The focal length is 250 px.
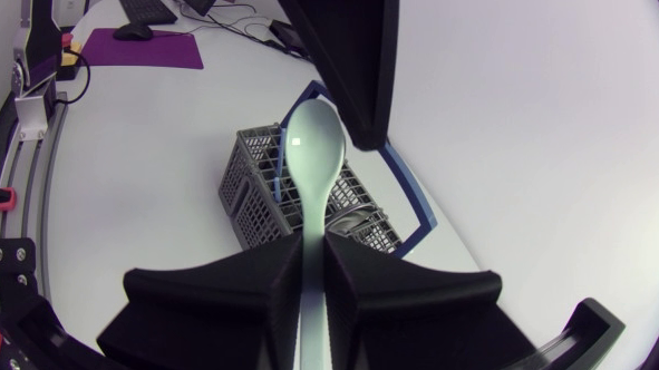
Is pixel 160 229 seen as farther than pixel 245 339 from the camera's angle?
Yes

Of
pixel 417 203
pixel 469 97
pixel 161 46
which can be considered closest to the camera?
pixel 417 203

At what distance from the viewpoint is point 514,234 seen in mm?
573

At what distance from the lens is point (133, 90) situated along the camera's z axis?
0.37 metres

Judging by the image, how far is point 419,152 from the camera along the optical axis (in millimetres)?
771

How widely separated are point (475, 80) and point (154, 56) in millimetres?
877

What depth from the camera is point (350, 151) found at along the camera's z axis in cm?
64.8

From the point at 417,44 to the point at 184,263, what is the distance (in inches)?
33.75

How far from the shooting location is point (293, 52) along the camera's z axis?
93.6 centimetres

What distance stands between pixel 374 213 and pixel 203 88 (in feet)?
1.49

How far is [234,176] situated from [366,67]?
0.27 meters

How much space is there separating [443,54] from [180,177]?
2.539 ft

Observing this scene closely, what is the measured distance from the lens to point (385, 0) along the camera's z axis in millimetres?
62

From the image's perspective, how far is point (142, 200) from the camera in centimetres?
27.6

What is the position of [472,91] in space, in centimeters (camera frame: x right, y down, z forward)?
(42.0, -26.3, 61.9)

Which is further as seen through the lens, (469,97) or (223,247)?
(469,97)

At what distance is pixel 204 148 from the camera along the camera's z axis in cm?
39.5

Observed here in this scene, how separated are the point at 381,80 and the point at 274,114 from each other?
538mm

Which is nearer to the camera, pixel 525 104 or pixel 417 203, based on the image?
pixel 417 203

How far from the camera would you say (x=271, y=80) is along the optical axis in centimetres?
68.1

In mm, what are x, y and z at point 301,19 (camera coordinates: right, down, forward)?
(-9, -54, 70)

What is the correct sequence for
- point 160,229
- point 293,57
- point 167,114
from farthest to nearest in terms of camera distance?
point 293,57, point 167,114, point 160,229

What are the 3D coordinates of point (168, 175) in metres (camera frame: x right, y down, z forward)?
(-0.238, -0.011, 0.324)
